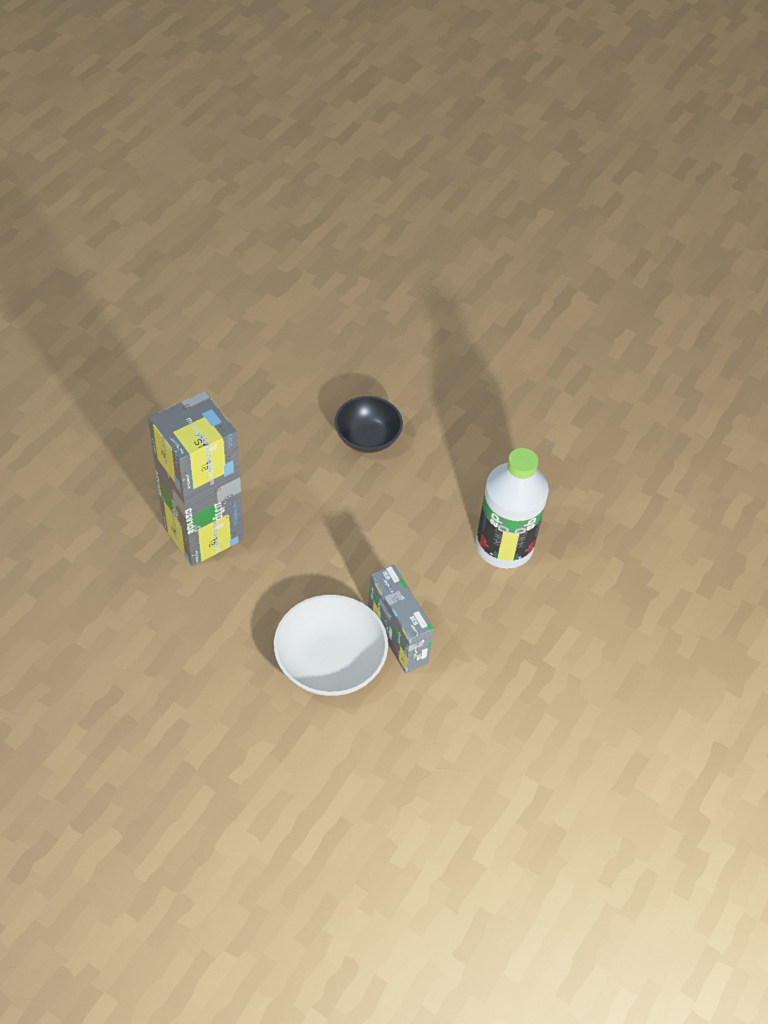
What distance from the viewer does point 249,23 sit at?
204.5 centimetres

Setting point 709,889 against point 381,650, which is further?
point 381,650

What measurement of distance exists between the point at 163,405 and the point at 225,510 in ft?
0.754

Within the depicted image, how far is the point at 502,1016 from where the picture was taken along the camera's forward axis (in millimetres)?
1234

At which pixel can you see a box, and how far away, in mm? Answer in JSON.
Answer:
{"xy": [401, 618], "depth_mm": 1382}

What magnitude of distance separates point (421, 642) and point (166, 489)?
31.1cm

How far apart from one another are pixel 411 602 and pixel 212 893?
1.130 feet

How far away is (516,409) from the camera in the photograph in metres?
1.642

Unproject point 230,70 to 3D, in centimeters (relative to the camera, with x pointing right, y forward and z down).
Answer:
(-22.2, 198.0, -64.0)

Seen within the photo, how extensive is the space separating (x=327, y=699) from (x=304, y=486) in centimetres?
27.2

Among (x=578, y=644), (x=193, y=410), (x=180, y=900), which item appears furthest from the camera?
(x=578, y=644)

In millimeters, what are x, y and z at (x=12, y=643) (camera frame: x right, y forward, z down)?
(-388, 1426, 137)

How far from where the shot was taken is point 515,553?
4.879ft

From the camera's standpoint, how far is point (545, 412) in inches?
64.62

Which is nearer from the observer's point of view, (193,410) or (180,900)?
(180,900)

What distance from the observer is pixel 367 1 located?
2091 mm

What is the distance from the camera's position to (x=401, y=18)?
2071mm

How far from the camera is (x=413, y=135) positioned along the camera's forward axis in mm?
1918
